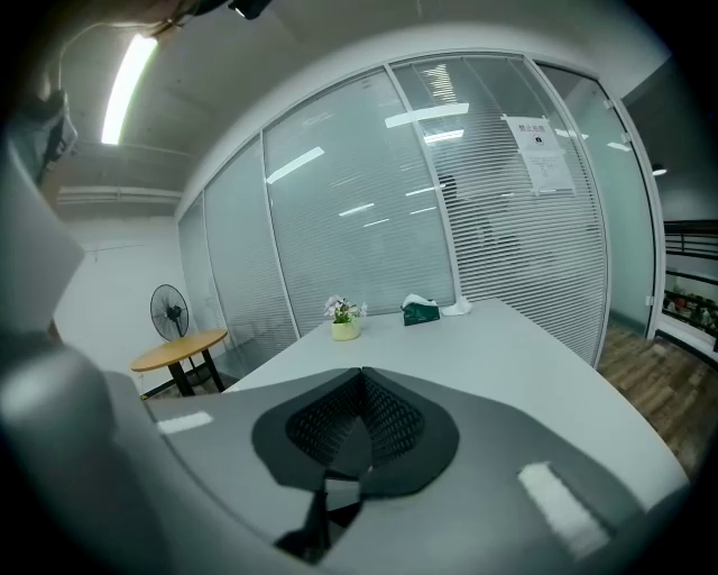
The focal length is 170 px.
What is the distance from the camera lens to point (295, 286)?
110.7 cm

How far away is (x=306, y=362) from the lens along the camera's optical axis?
0.560m

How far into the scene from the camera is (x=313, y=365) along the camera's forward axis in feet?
1.730

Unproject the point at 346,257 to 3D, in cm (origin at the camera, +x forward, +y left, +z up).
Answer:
(95.6, 9.1, 15.0)

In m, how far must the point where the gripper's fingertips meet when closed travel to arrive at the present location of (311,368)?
0.487

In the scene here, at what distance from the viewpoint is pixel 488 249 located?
0.701 metres

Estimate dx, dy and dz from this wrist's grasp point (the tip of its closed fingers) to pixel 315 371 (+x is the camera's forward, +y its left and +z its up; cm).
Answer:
(38.1, 13.8, -22.1)

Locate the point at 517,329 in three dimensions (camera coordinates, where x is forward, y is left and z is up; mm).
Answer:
(398, -473, -139)

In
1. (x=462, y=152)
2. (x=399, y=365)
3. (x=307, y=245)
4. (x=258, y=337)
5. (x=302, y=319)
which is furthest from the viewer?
(x=258, y=337)

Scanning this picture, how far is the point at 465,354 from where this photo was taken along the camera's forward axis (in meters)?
0.390

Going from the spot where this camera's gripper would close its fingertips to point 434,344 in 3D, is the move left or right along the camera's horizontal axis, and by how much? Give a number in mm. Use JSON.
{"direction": "right", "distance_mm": 234}

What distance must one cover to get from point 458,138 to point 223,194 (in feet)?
6.259

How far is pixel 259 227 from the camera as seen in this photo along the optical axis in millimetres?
1129

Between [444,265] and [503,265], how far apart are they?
298mm

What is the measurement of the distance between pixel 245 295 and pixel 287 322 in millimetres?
521

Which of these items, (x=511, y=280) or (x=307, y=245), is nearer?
(x=511, y=280)

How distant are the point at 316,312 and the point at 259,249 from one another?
66.3 centimetres

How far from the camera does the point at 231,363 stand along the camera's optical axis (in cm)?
169.4

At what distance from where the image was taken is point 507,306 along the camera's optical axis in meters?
0.575

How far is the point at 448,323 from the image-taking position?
0.599m

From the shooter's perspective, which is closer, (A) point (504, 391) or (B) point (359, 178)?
(A) point (504, 391)

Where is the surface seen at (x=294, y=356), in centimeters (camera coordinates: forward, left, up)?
(61.7, 26.9, -28.9)

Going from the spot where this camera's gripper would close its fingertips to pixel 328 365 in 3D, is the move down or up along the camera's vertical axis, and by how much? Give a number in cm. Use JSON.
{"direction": "down", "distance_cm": 21.1}

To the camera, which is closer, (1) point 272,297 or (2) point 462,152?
(2) point 462,152

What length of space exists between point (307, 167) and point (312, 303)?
34.87 inches

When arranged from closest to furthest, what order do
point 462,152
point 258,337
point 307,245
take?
point 462,152 → point 307,245 → point 258,337

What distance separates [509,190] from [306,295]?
1308 millimetres
